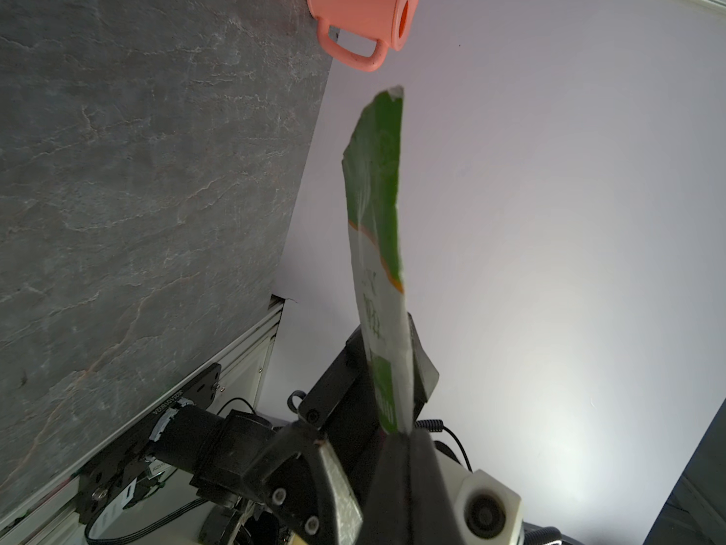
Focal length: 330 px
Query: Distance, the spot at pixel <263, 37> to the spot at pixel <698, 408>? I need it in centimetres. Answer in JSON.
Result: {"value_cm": 98}
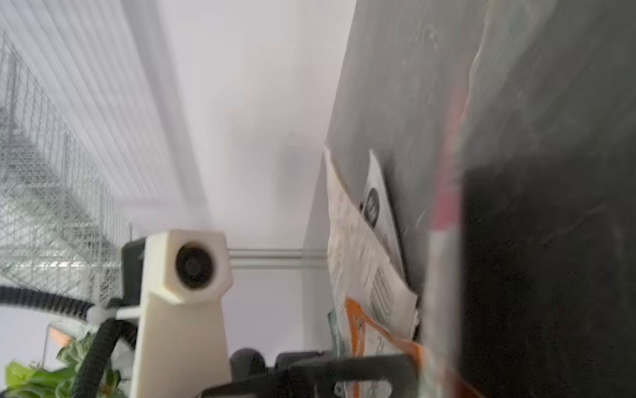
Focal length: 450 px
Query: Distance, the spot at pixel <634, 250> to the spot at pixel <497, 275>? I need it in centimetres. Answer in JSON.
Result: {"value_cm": 5}
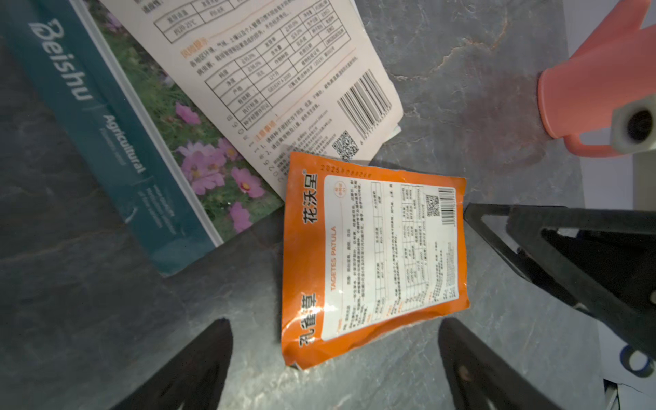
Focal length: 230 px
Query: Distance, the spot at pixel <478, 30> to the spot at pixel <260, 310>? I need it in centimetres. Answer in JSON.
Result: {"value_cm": 33}
